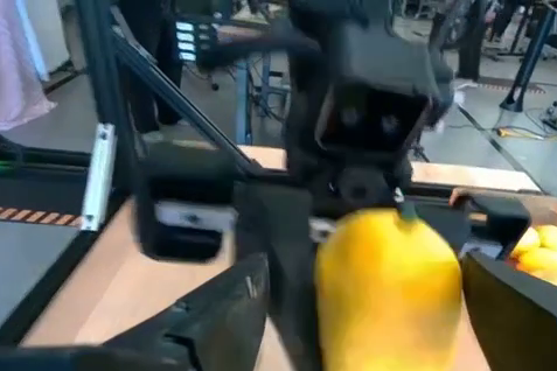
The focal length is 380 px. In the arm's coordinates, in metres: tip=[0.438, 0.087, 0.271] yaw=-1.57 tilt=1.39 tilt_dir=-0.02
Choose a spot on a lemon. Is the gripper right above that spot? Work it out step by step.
Lemon: at (388, 305)
Going straight down, the gripper lands at: (364, 276)
Error right in the picture ≈ 0.005 m
Error up in the picture ≈ -0.013 m
Picture right, in the arm's axes = (cos(yaw), sin(yaw)) = (cos(-1.57), sin(-1.57)) = (0.001, -1.000)
Picture up, in the arm's axes = (-sin(yaw), cos(yaw)) = (1.000, 0.001)
Move = error right × picture right + error up × picture up = 0.005 × (0.001, -1.000) + (-0.013) × (1.000, 0.001) = (-0.013, -0.005) m
New position = tip + move = (0.438, 0.087) + (-0.013, -0.005) = (0.425, 0.082) m
Distance to move = √((-0.013)² + (-0.005)²) = 0.014 m
Lined up (within 0.02 m)? 0.014 < 0.02, so yes
